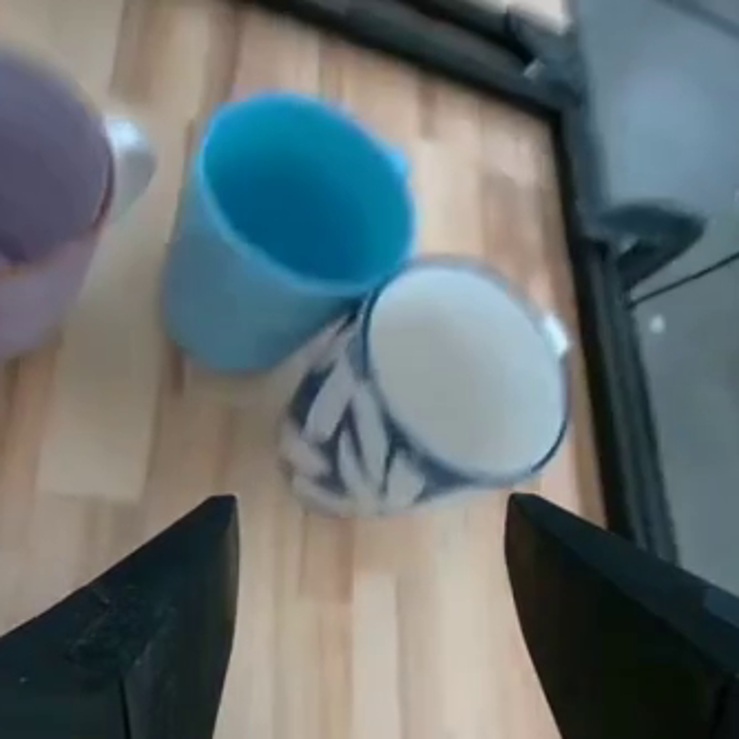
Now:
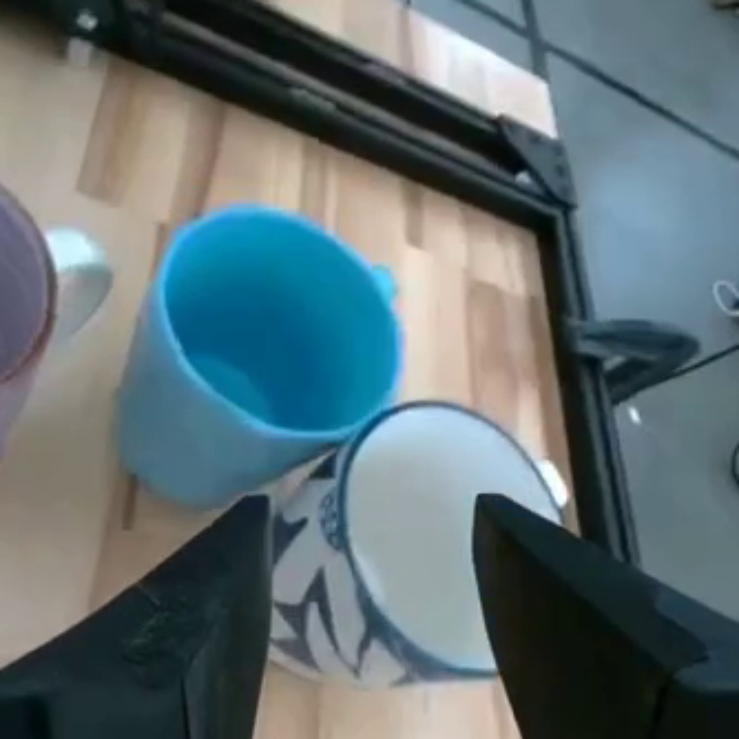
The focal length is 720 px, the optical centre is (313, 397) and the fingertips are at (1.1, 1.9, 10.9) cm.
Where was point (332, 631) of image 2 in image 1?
[361, 456]
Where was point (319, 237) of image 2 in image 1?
[338, 119]
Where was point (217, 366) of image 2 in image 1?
[252, 230]
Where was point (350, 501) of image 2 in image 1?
[373, 343]
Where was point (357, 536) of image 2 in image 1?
[381, 370]
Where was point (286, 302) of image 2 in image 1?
[309, 175]
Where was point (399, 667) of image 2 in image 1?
[421, 480]
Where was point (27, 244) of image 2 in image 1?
[84, 123]
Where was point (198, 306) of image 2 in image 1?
[233, 178]
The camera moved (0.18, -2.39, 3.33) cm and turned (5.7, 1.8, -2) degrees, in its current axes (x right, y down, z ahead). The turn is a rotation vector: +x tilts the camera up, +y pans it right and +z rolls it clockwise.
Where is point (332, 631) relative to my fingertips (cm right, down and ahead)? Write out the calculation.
Match in image 1: (361, 456)
Lens distortion: small
With the camera's turn undone = (361, 456) rotated by (-5.7, -1.8, 2) degrees = (335, 530)
Parallax in y = 530 - 631 = -101 px
Pixels from centre = 530 - 397 = 133 px
Depth = (focal length * move down - pixels from centre * move ahead) / parallax = (720 * (-2.39) - 133 * 3.33) / (-101) = (-1720.8 - 442.89) / (-101) = -2163.69 / (-101) = 21.4 cm
Right of the camera = (x - centre x) * depth / focal length = (332 - 313) * 21.4 / 720 = 0.6 cm
Down from the camera = (y - centre y) * depth / focal length = (631 - 397) * 21.4 / 720 = 7.0 cm
From the fingertips = (right, down, depth) - fingertips = (0.6, 7.0, 21.4) - (1.1, 1.9, 10.9) = (-0.5, 5.1, 10.5) cm
Between the fingers? no
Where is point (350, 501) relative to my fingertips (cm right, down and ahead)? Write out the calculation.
Match in image 1: (373, 343)
Lens distortion: small
With the camera's turn undone = (373, 343) rotated by (-5.7, -1.8, 2) degrees = (351, 416)
Parallax in y = 416 - 501 = -85 px
Pixels from centre = 416 - 397 = 19 px
Depth = (focal length * move down - pixels from centre * move ahead) / parallax = (720 * (-2.39) - 19 * 3.33) / (-85) = (-1720.8 - 63.27) / (-85) = -1784.07 / (-85) = 21.0 cm
Right of the camera = (x - centre x) * depth / focal length = (350 - 313) * 21.0 / 720 = 1.1 cm
Down from the camera = (y - centre y) * depth / focal length = (501 - 397) * 21.0 / 720 = 3.0 cm
From the fingertips = (right, down, depth) - fingertips = (1.1, 3.0, 21.0) - (1.1, 1.9, 10.9) = (0.0, 1.1, 10.1) cm
Between the fingers? no
